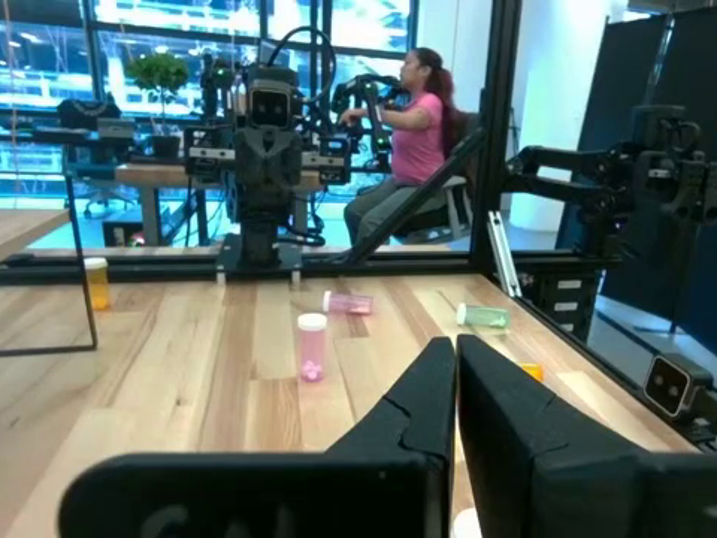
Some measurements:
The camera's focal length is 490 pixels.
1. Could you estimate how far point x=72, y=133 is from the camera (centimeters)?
379.9cm.
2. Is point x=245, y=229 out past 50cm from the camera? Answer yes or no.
Yes.
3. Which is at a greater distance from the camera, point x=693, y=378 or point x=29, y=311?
Point x=29, y=311.
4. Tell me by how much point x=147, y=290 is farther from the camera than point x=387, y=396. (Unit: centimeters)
62.1cm.
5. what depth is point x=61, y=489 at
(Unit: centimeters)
33.9cm.
